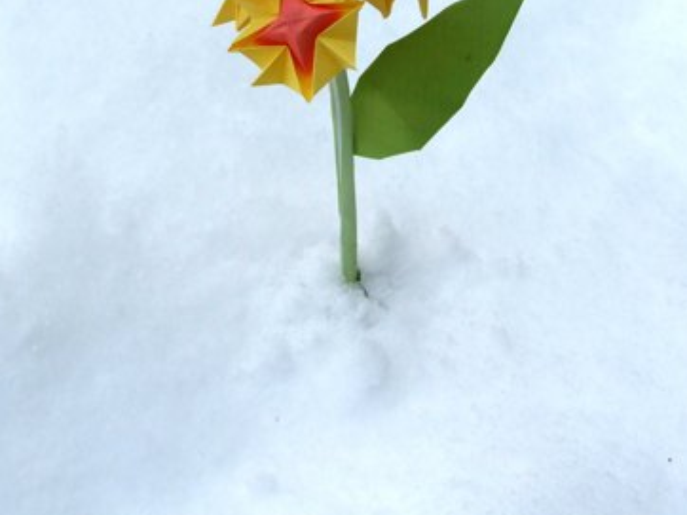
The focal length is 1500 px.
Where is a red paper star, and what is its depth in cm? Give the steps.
Position in the image: (298, 27)
Edges: (259, 44), (348, 4)
Apparent size = sqrt((348 - 259)**2 + (44 - 4)**2) = 98 px
Physical size ~ 3.0 cm
Depth = focal length * physical size / apparent size = 1500 * 3.0 / 98 = 45.9 cm
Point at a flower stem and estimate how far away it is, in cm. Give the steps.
Position in the image: (346, 175)
Edges: (340, 73), (352, 284)
Apparent size = sqrt((352 - 340)**2 + (284 - 73)**2) = 211 px
Physical size ~ 7.6 cm
Depth = focal length * physical size / apparent size = 1500 * 7.6 / 211 = 54.0 cm
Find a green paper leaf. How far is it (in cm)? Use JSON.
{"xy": [433, 71], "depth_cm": 52.1}
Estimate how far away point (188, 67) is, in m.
0.665
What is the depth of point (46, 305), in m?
0.573
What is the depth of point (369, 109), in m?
0.532
